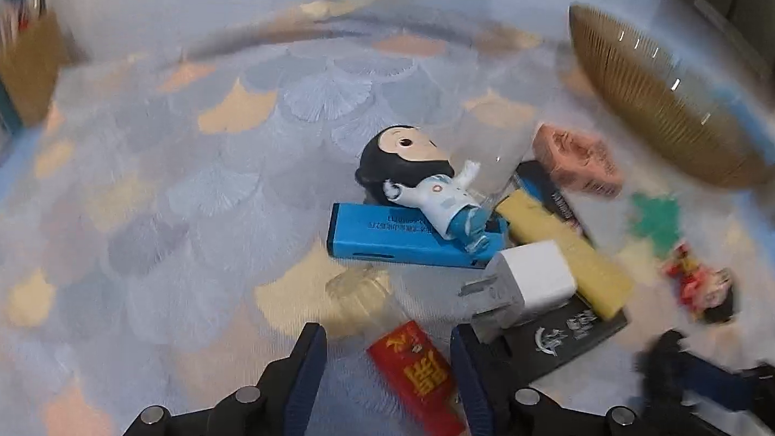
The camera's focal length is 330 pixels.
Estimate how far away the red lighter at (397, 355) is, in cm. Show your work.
True span ≈ 2.2 cm
Opposite edges: (378, 369), (427, 335)
Span in pixels = √((427 − 378)² + (369 − 335)²) = 60 px
Depth = focal length × true span ÷ span in pixels = 330 × 2.2 ÷ 60 = 12.1 cm
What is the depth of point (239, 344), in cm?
11.9
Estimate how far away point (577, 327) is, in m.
0.121
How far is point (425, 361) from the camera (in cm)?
11.6
